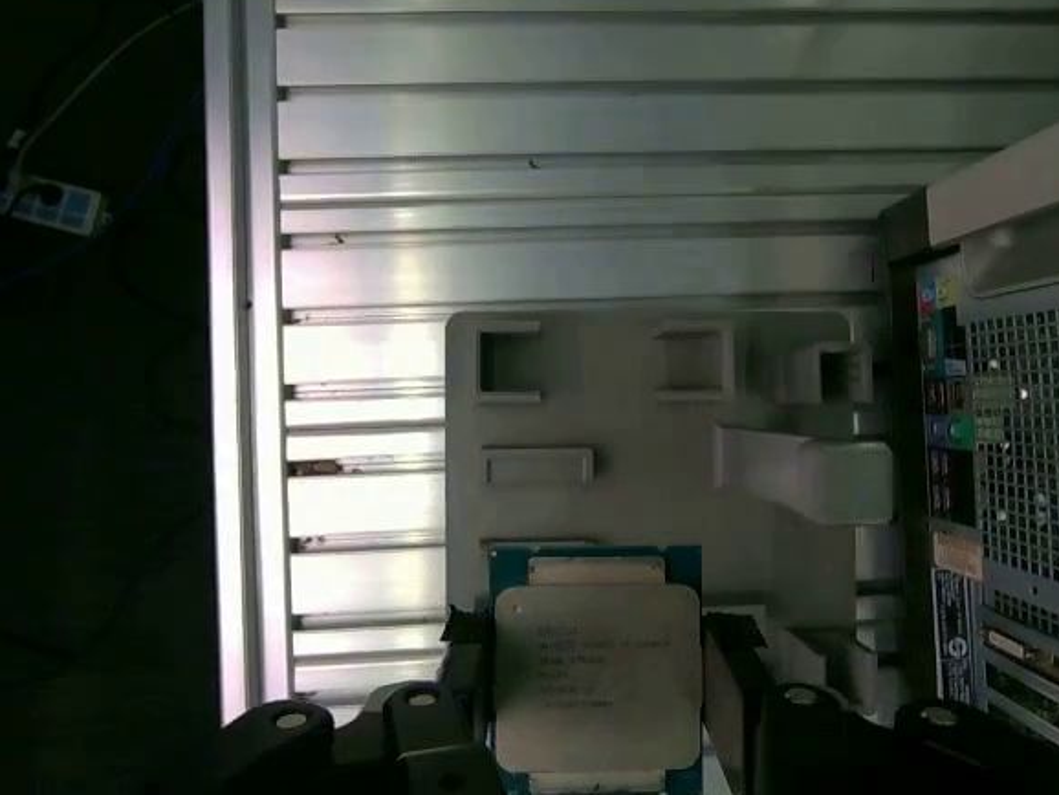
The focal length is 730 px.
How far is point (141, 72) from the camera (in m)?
1.183
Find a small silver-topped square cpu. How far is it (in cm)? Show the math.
Location: (598, 665)
Edges: (495, 678), (700, 678)
Size in the image = 700 - 495 = 205 px
Real size ≈ 4.3 cm
Distance = focal length × real size / size in the image = 730 × 4.3 / 205 = 15.3 cm
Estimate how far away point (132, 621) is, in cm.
114.9
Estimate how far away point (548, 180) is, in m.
0.392
